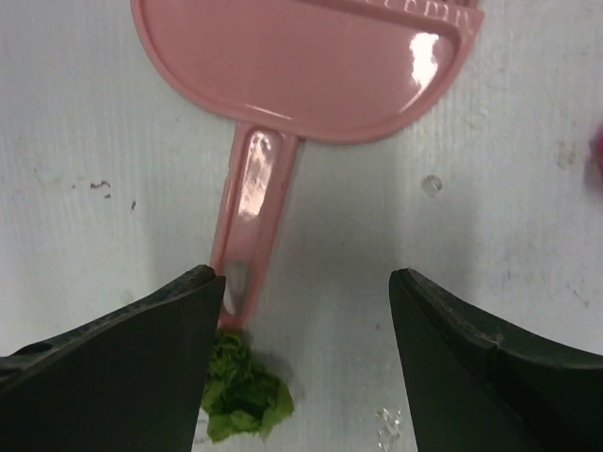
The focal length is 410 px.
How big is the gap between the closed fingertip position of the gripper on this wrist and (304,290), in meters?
0.015

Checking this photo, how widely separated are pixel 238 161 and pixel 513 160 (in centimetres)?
10.0

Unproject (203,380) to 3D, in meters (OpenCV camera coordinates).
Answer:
(-0.030, 0.048, 0.127)

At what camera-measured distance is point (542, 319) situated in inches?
5.89

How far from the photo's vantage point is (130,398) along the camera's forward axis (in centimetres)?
7.6

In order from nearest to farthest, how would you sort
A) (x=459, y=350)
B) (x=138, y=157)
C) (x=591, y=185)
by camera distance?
(x=459, y=350), (x=591, y=185), (x=138, y=157)

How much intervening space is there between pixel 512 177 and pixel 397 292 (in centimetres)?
5.8

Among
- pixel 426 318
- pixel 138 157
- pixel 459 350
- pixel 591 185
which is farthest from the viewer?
pixel 138 157

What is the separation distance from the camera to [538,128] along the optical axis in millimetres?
138

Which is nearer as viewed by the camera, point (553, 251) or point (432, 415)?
point (432, 415)

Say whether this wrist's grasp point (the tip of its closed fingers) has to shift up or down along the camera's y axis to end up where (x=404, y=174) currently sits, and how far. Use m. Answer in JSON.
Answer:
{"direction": "up", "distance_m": 0.037}

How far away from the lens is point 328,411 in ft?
0.556

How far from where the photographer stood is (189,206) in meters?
0.163

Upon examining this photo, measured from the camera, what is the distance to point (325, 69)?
0.478 ft

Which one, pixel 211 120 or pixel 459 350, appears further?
pixel 211 120

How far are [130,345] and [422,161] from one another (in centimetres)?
11.2

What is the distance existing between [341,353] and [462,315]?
0.080m

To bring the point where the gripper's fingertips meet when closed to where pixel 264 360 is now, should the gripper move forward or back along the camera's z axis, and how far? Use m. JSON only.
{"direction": "forward", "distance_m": 0.020}

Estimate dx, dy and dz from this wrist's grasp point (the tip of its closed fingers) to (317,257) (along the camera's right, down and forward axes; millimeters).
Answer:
(6, -6, 9)

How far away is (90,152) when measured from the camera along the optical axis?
166 millimetres

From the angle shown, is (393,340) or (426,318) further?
(393,340)

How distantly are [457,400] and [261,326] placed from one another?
9.7 centimetres

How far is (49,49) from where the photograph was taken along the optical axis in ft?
0.528

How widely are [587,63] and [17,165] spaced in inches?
8.65

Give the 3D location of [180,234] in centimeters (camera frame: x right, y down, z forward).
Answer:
(-4.9, 0.3, 16.6)

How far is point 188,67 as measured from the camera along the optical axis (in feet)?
0.501

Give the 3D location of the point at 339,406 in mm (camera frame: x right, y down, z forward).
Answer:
(16, 75, 168)
